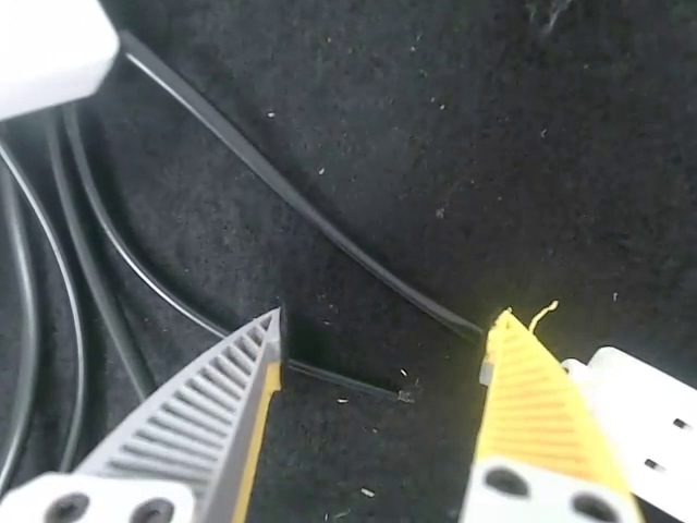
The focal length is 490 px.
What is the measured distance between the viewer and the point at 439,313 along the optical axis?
0.128m

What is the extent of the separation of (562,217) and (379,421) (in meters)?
0.071

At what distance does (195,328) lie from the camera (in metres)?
0.125

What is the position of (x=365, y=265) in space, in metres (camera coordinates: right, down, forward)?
(0.007, 0.003, 0.126)

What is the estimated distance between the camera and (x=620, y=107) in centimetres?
12.5

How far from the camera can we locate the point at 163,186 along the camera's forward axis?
4.75 inches

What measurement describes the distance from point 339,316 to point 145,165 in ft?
0.198

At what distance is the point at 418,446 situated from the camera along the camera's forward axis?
5.25 inches

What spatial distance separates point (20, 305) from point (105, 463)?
0.066 m

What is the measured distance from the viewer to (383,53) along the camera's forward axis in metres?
0.120

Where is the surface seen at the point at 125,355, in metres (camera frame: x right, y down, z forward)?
(-0.052, 0.025, 0.123)

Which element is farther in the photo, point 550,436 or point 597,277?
point 597,277

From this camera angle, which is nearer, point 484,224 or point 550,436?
point 550,436

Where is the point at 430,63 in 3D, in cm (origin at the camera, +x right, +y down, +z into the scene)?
(2.3, -4.7, 12.1)

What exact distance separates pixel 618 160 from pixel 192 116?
107 millimetres

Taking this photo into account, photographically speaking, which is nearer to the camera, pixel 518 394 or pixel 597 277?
pixel 518 394

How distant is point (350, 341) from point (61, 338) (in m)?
0.072

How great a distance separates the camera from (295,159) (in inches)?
4.80

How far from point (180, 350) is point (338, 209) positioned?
53 millimetres

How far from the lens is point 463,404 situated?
13.2cm

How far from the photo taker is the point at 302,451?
0.131 metres
